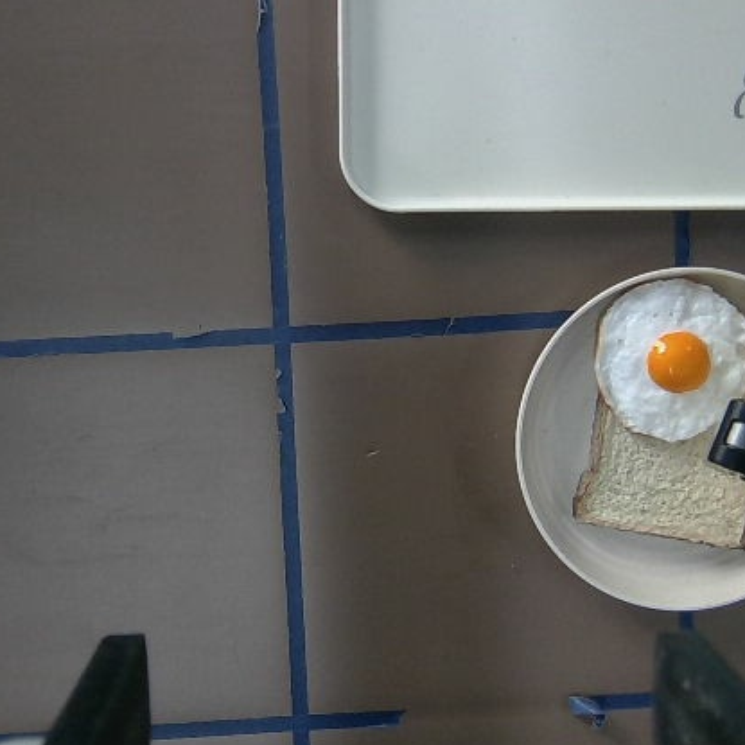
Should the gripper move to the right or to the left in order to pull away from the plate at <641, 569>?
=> Left.
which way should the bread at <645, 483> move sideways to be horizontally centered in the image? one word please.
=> Left.
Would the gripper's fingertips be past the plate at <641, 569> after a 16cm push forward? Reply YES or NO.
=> NO.
